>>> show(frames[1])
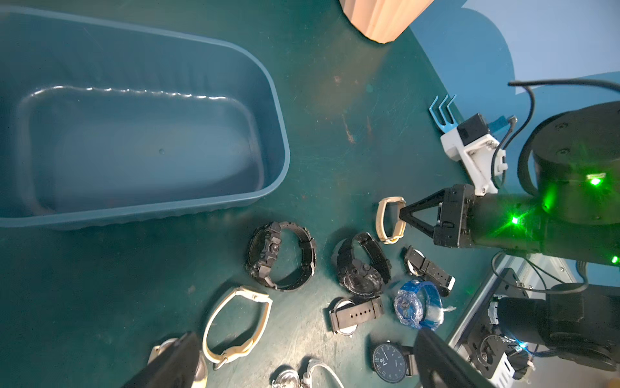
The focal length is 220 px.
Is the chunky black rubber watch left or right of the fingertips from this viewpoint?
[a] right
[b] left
[b]
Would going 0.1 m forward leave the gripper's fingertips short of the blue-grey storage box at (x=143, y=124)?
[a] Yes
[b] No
[a]
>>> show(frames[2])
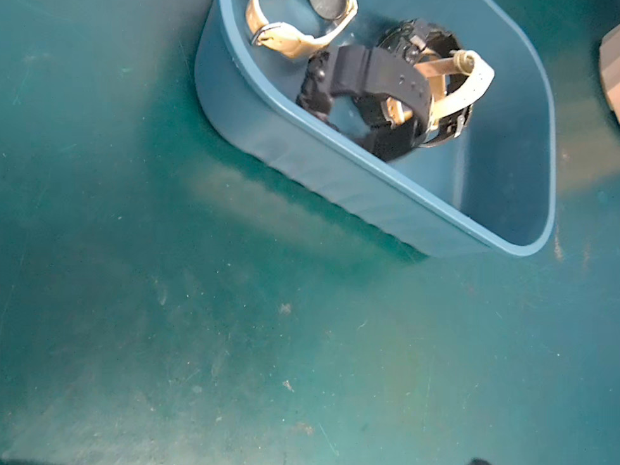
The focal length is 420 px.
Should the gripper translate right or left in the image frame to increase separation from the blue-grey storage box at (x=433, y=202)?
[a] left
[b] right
[a]
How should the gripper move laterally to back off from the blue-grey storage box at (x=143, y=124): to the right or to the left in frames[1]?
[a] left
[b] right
[b]
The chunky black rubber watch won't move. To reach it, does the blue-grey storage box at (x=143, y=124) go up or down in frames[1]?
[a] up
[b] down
[b]
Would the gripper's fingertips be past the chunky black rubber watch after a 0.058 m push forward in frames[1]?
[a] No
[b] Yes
[a]
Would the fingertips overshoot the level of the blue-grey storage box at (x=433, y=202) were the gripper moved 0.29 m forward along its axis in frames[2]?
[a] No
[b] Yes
[b]
